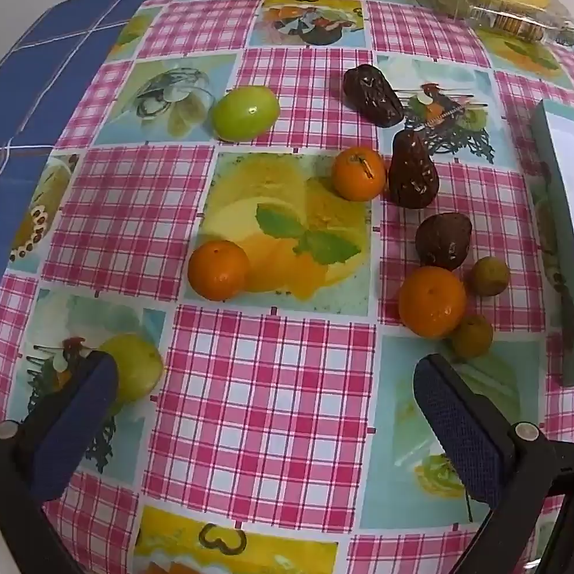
(1) Imagine looking back at the camera from the far side of the scene. Would the orange at (432, 295) be on your right or left compared to the green fruit at (245, 112)?
Solution: Left.
(2) If this photo were rotated 180 degrees, which would then sit nearer the top edge, the orange at (432, 295) or the green fruit at (245, 112)?
Solution: The orange.
(3) If some code reports x(the green fruit at (245, 112)) < x(the orange at (432, 295)) for this photo, which way across the image, right or left, does its x-axis run?
Solution: Right.
(4) Working up from the photo's lower edge, would the green fruit at (245, 112) be met later than the orange at (432, 295)?
Solution: Yes.
